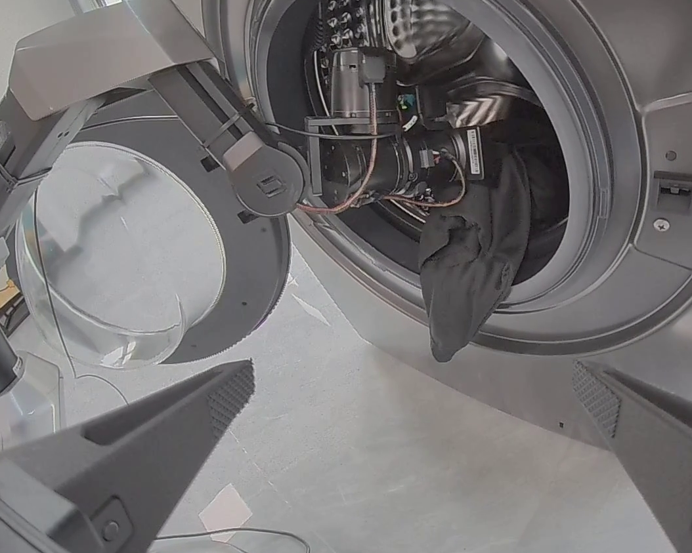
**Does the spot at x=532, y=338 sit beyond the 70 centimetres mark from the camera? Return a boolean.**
false

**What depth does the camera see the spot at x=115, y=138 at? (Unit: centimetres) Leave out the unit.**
32.9

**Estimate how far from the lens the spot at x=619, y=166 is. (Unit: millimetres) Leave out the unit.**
128

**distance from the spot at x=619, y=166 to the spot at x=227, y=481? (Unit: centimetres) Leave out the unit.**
80.7

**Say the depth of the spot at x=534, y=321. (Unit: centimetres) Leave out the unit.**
27.8

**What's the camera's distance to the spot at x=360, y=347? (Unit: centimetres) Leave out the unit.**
75.0

